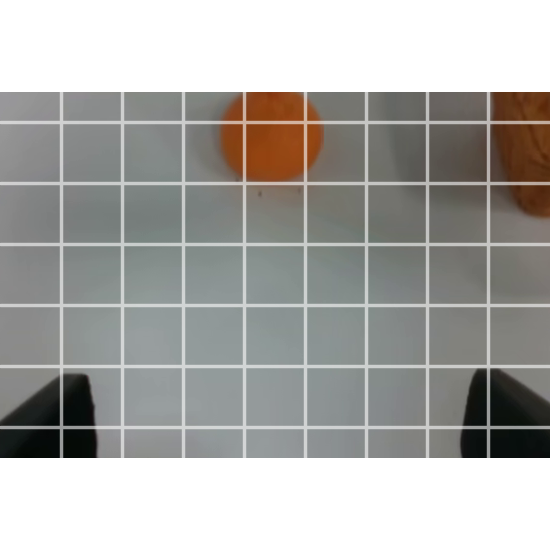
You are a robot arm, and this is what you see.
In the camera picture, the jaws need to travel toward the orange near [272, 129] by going up.
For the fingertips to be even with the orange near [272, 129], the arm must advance 289 millimetres.
